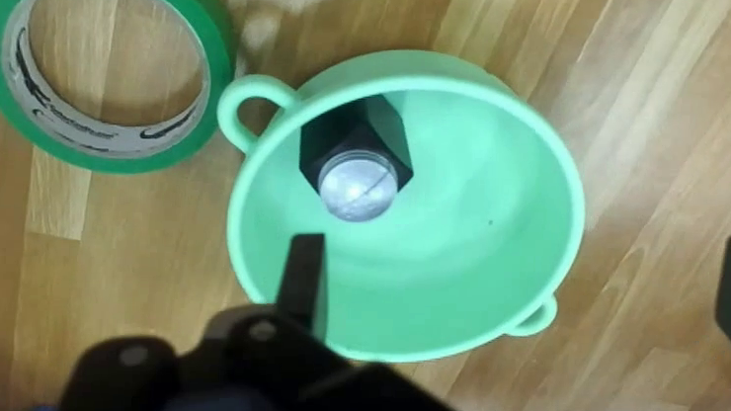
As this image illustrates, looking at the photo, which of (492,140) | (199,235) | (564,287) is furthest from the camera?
(564,287)

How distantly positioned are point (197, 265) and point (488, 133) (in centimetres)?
17.4

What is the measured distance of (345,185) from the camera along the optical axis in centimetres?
28.6

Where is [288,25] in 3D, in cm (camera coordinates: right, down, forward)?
(-3.4, -8.1, 32.3)

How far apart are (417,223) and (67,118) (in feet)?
0.593

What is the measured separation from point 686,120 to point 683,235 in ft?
0.256

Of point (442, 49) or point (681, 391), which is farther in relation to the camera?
point (681, 391)

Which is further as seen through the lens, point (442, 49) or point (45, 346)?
point (45, 346)

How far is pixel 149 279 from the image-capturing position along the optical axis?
40.9 centimetres

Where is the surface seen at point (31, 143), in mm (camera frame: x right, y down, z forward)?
(-161, -30, 355)

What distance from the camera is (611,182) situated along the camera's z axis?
15.09 inches

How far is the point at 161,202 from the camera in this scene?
1.241 feet

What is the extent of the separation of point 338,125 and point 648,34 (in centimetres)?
15.7

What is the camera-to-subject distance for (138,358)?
0.108 m

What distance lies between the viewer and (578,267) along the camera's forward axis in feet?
1.374

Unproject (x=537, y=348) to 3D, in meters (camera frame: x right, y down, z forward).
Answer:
(0.109, 0.090, 0.459)

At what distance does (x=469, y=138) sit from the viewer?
361mm

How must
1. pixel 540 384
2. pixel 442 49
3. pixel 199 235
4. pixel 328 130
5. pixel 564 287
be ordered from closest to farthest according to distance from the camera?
pixel 328 130
pixel 442 49
pixel 199 235
pixel 564 287
pixel 540 384

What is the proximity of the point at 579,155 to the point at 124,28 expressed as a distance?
0.753 feet

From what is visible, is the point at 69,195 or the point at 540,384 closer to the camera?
the point at 69,195

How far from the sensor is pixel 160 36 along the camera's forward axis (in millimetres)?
324

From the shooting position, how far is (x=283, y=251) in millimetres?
359

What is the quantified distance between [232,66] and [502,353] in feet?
0.844
